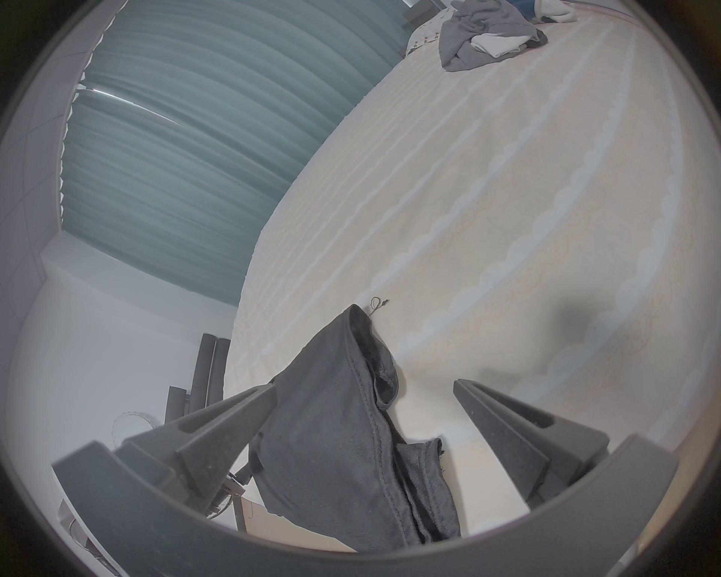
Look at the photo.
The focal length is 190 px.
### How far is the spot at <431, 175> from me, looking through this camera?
approx. 8.2 inches

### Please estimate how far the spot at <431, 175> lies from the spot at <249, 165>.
approx. 61.2 inches

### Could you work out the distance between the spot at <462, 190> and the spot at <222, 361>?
approx. 92.7 inches

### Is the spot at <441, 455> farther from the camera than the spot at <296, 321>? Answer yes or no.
no

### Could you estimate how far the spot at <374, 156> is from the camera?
approx. 13.6 inches

